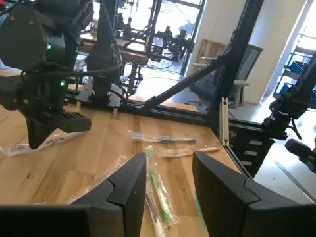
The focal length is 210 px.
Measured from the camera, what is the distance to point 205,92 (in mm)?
2465

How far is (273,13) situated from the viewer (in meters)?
3.639

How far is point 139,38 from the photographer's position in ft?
7.202

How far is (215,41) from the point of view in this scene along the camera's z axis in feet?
14.484

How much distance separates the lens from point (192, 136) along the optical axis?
1.985ft

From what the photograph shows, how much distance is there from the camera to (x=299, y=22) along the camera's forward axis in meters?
3.729

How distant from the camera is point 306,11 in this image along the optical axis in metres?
3.664

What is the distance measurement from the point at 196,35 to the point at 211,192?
4.663 metres

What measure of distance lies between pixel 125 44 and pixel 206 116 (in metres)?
1.566

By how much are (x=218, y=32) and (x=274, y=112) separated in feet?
13.392

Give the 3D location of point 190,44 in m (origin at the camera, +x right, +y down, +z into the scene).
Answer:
(0.285, -0.650, 1.884)

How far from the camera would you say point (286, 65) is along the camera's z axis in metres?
3.982

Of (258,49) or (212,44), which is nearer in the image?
(258,49)

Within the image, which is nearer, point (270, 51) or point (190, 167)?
point (190, 167)

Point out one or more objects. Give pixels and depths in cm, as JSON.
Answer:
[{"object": "green toothbrush", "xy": [158, 189], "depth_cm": 37.2}, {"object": "wrapper", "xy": [62, 137], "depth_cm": 45.1}]

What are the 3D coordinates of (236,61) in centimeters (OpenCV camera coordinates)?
(22.1, -16.1, 61.0)

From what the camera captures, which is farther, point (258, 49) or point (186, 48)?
point (258, 49)

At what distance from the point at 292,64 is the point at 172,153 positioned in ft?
14.302
